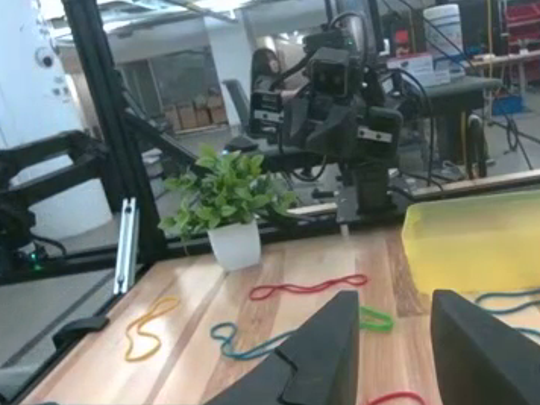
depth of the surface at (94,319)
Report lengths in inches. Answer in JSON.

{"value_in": 25.0}

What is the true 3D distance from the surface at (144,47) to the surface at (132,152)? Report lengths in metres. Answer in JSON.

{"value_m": 4.014}

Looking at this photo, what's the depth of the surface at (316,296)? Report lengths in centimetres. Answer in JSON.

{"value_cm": 56.4}

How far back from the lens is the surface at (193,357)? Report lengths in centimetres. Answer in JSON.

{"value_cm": 49.9}

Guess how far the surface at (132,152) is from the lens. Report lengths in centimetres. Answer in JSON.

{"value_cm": 78.3}

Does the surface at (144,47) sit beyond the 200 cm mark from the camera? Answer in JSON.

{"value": true}

